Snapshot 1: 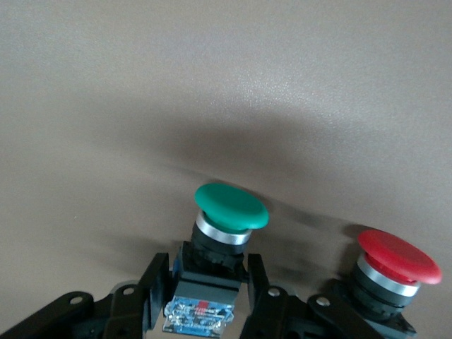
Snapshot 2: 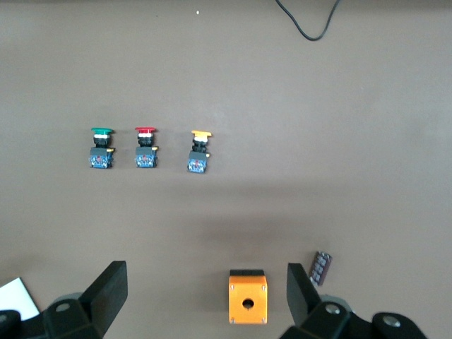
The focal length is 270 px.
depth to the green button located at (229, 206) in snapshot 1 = 13.3 centimetres
